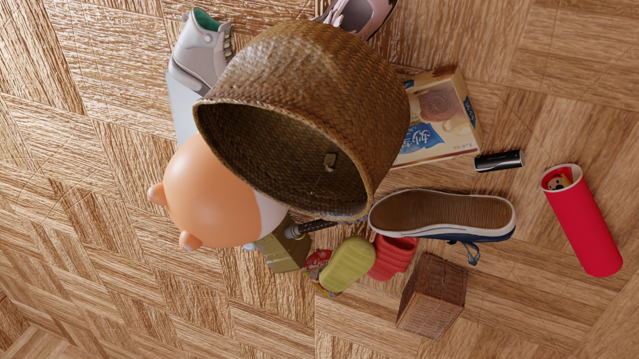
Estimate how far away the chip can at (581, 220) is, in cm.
81.3
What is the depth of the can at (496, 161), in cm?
82.0
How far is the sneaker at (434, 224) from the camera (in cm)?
94.6
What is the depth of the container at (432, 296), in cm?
108.6
